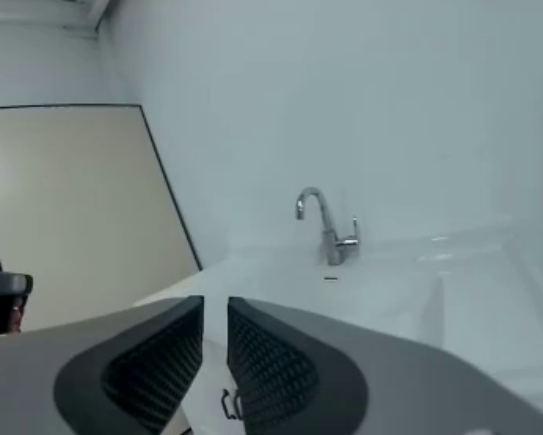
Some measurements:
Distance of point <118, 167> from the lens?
104.8 cm
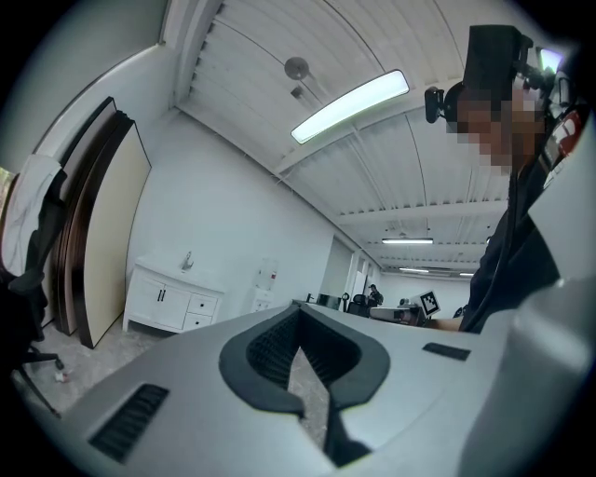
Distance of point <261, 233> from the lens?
232.9 cm
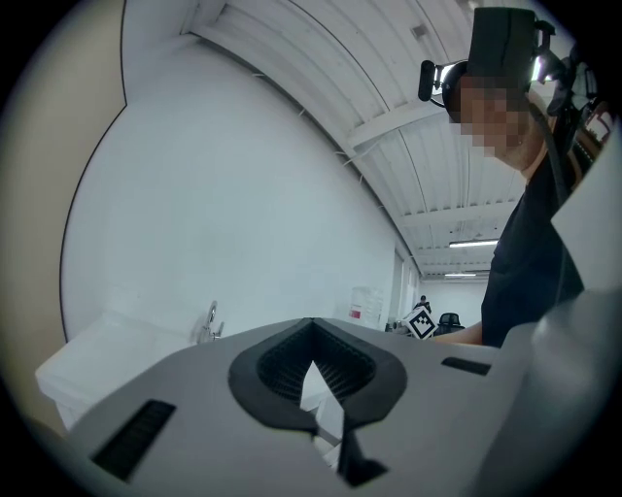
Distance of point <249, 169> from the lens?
84.0 cm
